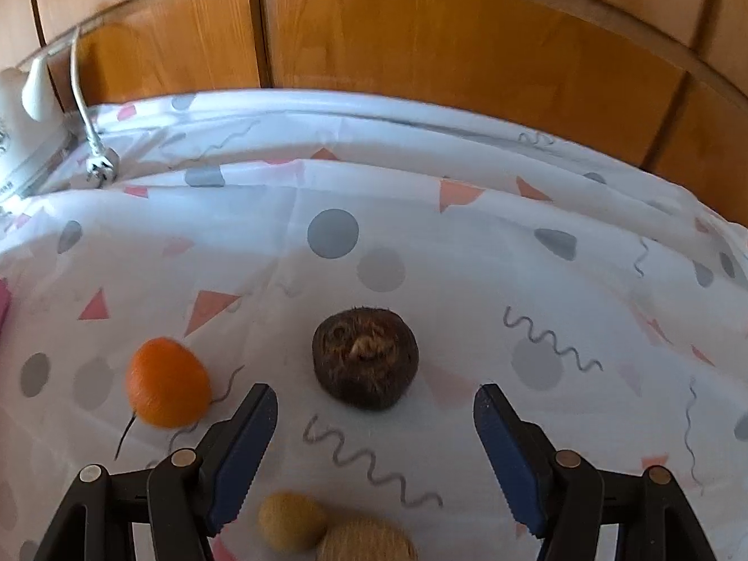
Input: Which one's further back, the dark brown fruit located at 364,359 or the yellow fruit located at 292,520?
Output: The dark brown fruit.
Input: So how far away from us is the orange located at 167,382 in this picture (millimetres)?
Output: 116 mm.
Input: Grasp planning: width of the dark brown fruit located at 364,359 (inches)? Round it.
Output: 2 in.
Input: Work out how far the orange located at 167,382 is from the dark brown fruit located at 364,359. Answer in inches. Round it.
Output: 3 in.
